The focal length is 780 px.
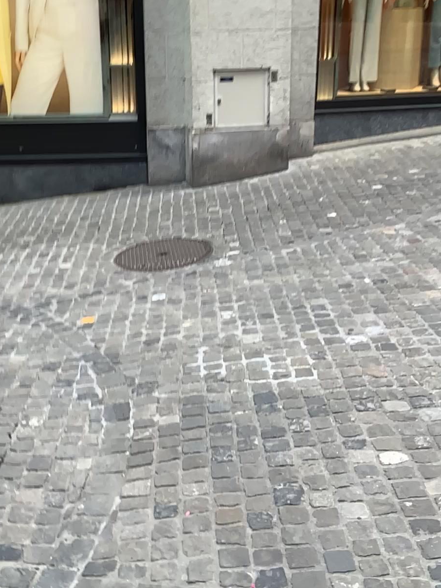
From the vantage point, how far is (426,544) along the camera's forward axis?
7.62 feet

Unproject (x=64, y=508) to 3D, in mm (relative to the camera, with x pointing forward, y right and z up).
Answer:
(2613, -522, -719)

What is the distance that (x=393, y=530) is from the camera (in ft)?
7.85

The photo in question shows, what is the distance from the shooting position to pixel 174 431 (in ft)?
10.2

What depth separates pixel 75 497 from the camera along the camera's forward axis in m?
2.68

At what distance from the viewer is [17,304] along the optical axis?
15.4 feet

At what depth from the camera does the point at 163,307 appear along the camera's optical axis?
448 cm

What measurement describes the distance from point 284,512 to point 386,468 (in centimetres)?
42

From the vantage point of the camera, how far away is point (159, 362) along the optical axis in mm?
3755

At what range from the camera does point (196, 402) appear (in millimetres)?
3324

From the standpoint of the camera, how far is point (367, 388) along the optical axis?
329 cm

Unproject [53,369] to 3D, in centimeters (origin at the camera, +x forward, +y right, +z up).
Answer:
(374, -81, -37)

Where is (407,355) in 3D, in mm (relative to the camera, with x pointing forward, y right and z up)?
(3564, 847, -277)
